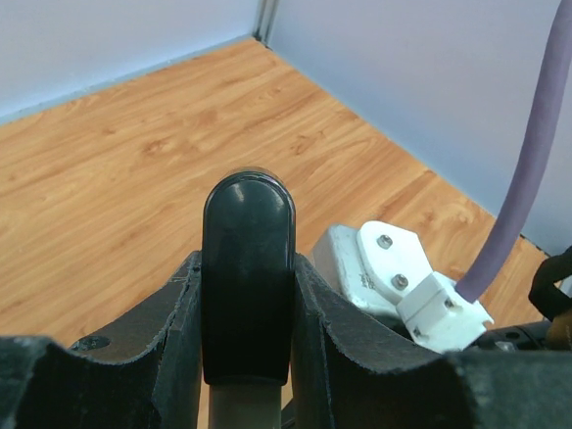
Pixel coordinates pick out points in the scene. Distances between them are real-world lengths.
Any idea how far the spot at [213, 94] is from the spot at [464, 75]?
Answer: It comes to 416 mm.
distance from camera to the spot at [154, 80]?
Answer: 709 mm from the camera.
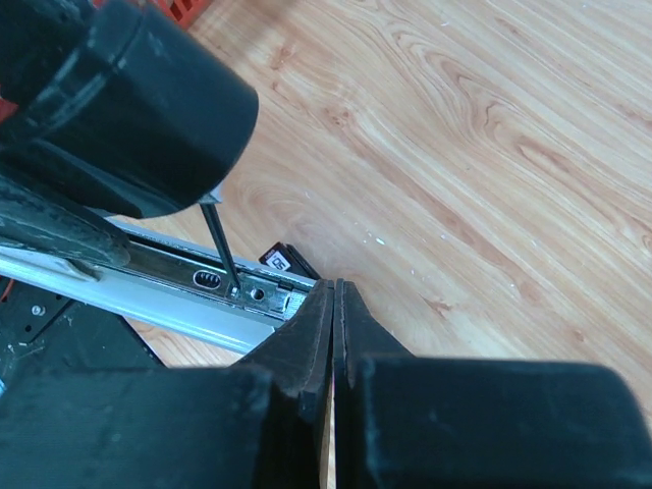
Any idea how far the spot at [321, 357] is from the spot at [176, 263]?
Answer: It comes to 83 mm.
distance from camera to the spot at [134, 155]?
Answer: 64 mm from the camera.
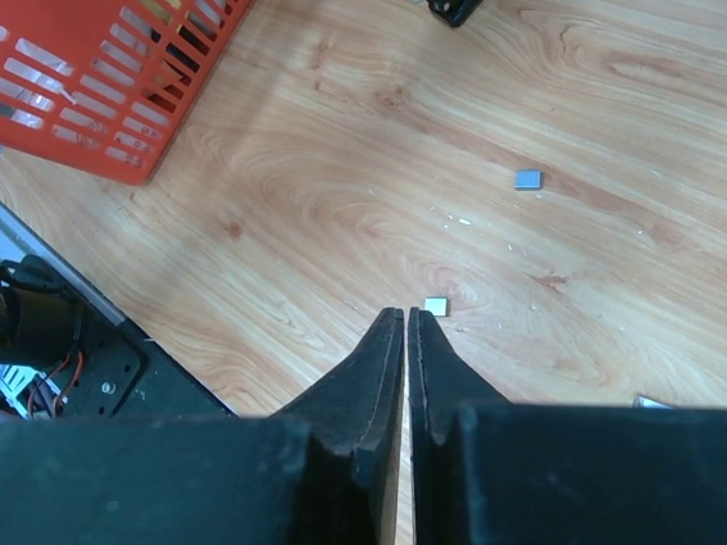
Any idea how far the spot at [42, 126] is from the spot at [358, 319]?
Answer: It comes to 272 mm.
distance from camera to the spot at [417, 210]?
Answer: 403 mm from the camera.
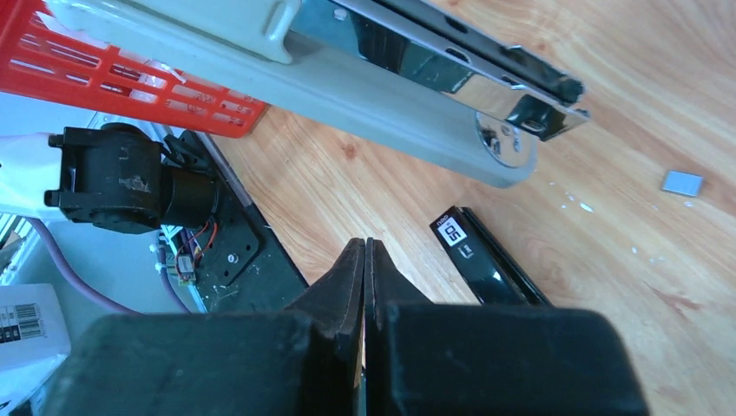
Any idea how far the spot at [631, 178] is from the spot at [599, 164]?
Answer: It comes to 21 mm.
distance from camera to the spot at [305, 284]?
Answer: 354 mm from the camera.
